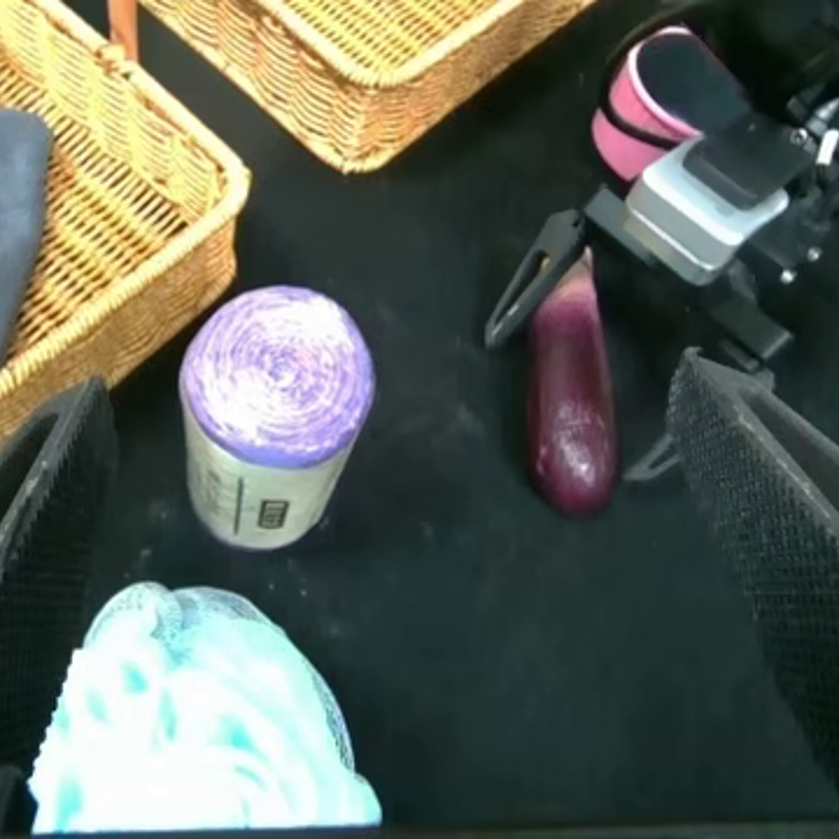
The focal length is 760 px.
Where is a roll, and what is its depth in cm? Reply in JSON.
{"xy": [276, 374], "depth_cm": 24.2}
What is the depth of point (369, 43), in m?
0.467
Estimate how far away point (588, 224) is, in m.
0.348
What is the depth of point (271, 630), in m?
0.255
